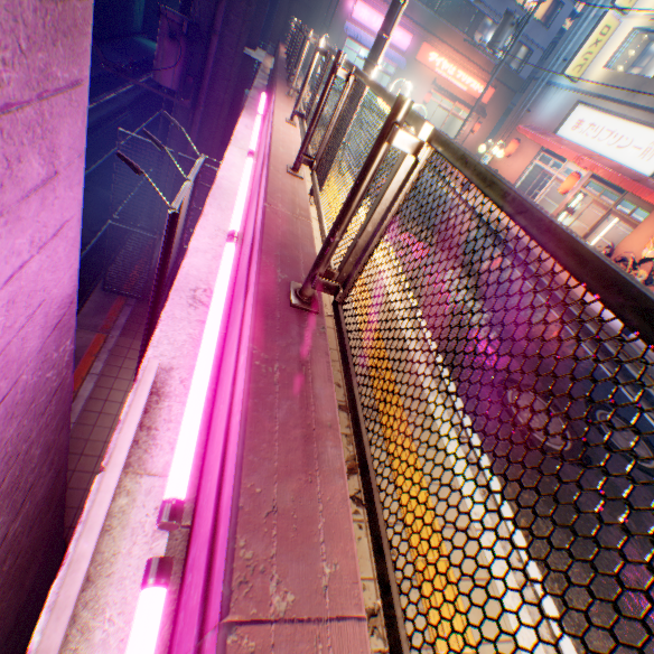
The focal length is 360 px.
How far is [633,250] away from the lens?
41.0ft

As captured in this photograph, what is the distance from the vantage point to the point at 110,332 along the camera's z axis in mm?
10103

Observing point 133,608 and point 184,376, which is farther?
point 184,376

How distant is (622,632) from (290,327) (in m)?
3.95

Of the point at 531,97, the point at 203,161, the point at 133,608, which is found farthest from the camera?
the point at 531,97

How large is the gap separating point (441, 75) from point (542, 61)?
1659 centimetres

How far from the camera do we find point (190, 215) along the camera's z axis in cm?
774

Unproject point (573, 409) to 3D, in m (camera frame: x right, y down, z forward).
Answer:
(4.03, 1.34, 5.74)

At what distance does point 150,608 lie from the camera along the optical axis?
3.91 ft

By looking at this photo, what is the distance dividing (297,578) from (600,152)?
65.3 ft

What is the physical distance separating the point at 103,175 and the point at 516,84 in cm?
3014

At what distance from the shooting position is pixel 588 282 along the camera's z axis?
820mm

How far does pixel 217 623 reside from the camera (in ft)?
3.58

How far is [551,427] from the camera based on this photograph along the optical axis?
504cm

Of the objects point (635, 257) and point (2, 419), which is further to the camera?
point (635, 257)

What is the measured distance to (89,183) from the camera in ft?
55.3

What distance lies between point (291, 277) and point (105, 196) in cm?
1808

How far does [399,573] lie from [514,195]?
2459 millimetres

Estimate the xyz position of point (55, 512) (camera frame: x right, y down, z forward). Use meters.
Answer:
(-3.28, 2.24, 4.50)

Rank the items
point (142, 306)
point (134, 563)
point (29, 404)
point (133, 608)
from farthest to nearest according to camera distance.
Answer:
point (142, 306)
point (29, 404)
point (134, 563)
point (133, 608)

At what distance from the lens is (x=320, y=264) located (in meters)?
2.22

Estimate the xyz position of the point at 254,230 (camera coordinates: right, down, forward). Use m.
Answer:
(-0.67, -0.91, 3.37)
